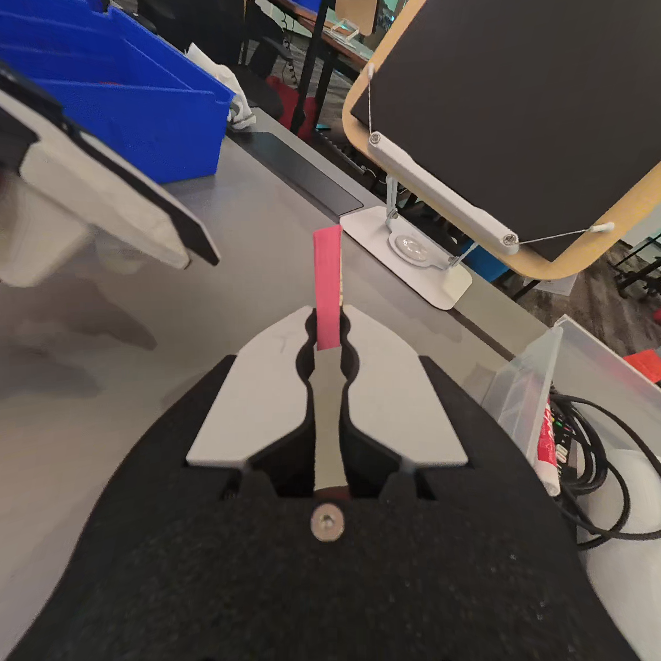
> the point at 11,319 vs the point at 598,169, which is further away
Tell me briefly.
The point at 598,169, by depth.
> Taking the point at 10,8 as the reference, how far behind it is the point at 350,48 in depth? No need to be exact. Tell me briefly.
About 166 centimeters.
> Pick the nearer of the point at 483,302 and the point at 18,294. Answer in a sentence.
Pretty sure it's the point at 18,294.
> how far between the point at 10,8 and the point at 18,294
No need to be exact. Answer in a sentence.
My estimate is 34 centimeters.
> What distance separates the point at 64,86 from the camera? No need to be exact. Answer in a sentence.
It's roughly 21 centimeters from the lens.
